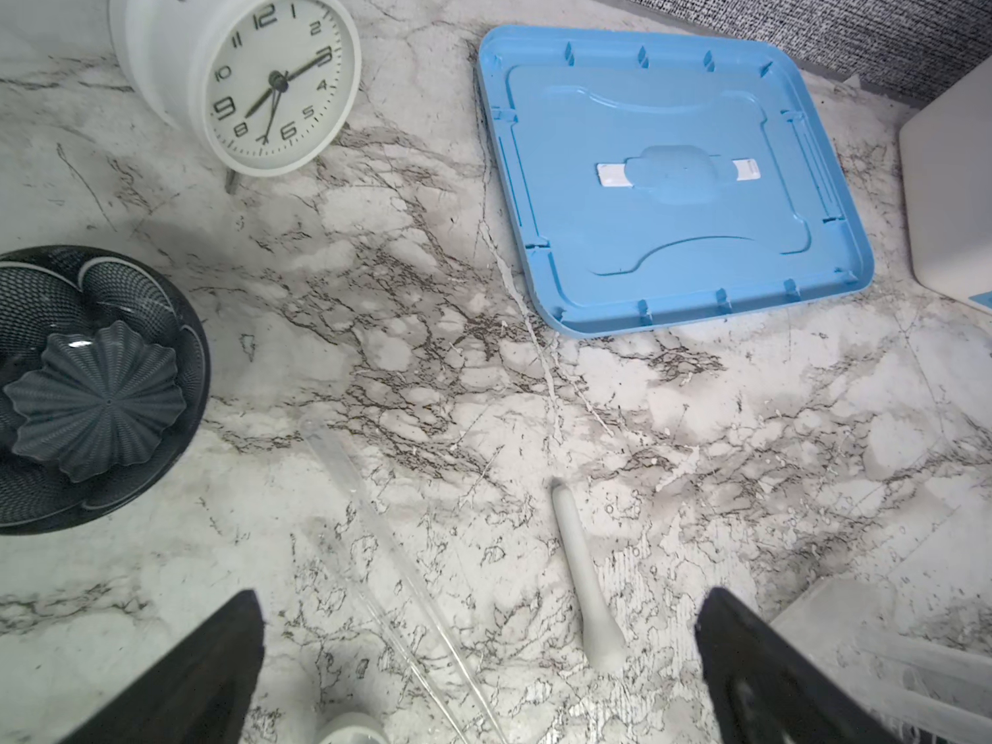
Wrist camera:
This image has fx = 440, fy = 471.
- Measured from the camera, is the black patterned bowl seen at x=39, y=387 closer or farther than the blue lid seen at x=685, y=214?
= closer
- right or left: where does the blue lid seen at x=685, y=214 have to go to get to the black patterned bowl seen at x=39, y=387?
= left
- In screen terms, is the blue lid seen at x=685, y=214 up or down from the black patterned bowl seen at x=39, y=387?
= up
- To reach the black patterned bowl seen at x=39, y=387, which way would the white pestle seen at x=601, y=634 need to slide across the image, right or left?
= left
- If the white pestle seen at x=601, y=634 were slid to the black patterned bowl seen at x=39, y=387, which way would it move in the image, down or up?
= up
